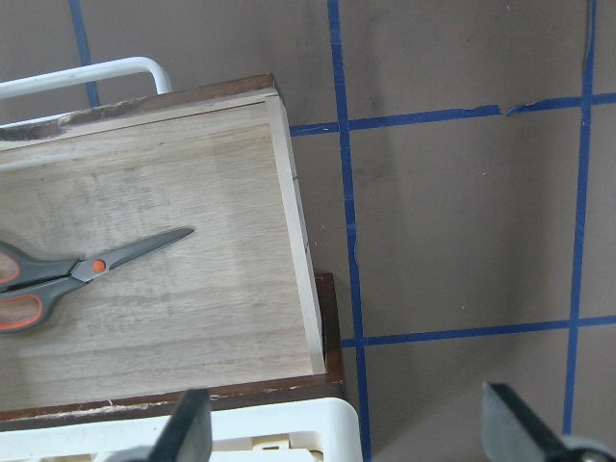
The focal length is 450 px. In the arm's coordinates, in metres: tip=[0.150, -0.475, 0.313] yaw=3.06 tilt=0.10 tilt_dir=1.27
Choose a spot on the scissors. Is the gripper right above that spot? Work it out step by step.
Scissors: at (33, 283)
Going straight down, the gripper lands at: (329, 228)
Gap right in the image ≈ -0.237 m
Gap up in the image ≈ -0.016 m
Image right, in the arm's axes = (cos(yaw), sin(yaw)) = (cos(3.06), sin(3.06)) = (-0.997, 0.082)
Image up, in the arm's axes = (-sin(yaw), cos(yaw)) = (-0.082, -0.997)
Move = gap right · image right + gap up · image up = -0.237 · (-0.997, 0.082) + (-0.016) · (-0.082, -0.997) = (0.238, -0.003) m
Target = tip + move = (0.150, -0.475) + (0.238, -0.003) = (0.388, -0.478) m
Distance to move = √(0.238² + (-0.003)²) = 0.238 m
Lined up (within 0.02 m)? 0.238 ≥ 0.02, so no
